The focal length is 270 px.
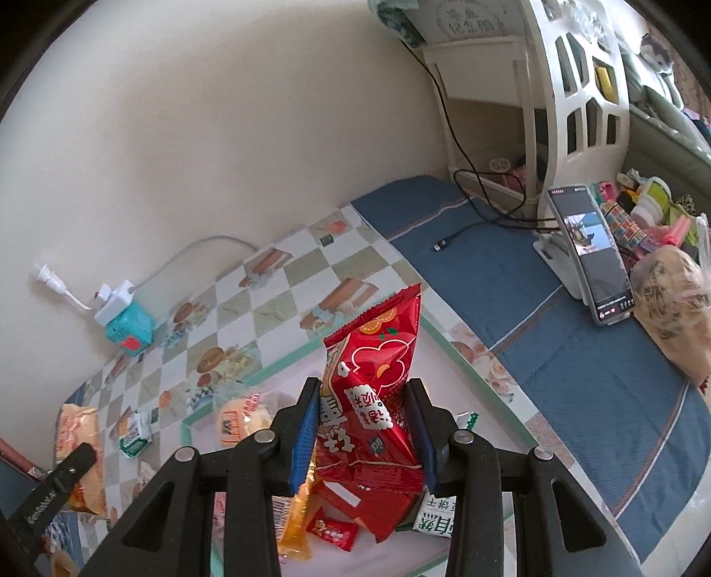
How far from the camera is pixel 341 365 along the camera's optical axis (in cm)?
10.3

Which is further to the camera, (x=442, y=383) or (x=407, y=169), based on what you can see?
(x=407, y=169)

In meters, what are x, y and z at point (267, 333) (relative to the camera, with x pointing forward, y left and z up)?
(0.342, 0.121, -0.027)

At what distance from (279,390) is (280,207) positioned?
341mm

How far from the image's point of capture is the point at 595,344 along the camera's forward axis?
0.20 m

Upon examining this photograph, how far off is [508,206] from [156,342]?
683 mm

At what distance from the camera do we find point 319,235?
17.71 inches

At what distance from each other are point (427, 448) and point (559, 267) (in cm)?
31.6

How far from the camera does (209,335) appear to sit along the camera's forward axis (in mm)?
380

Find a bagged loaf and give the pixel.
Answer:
[671, 306]

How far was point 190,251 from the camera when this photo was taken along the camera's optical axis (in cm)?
43.2

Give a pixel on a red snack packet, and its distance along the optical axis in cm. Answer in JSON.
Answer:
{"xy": [378, 377], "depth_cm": 10.5}

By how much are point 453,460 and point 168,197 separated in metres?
0.52

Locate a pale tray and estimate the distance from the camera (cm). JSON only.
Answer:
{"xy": [485, 391], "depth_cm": 20.1}

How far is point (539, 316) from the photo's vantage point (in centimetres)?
24.7

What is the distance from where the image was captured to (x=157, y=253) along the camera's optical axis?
39.8 cm

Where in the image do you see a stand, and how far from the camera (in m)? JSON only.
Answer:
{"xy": [561, 265], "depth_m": 0.271}

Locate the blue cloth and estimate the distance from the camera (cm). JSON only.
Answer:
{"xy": [556, 355], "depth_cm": 21.6}

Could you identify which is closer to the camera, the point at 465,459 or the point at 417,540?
the point at 465,459

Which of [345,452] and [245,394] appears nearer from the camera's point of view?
[345,452]

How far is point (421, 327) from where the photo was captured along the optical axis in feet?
0.88

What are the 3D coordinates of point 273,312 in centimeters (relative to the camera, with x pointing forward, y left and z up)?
(36.6, 12.1, 0.1)
